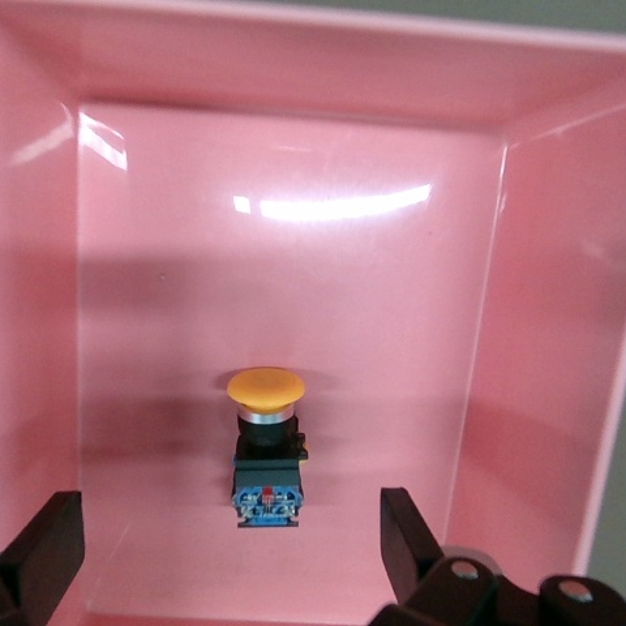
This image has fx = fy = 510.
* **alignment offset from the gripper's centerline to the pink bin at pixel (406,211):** Right: 9 cm, then up: 10 cm.
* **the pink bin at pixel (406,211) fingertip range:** 17 cm.
